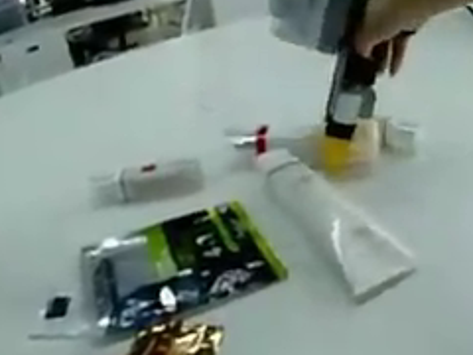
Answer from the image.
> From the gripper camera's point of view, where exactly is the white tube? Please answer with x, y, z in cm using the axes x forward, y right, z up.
(32.8, 8.2, -5.1)
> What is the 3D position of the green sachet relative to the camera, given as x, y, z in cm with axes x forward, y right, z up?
(33.8, -4.5, -8.5)
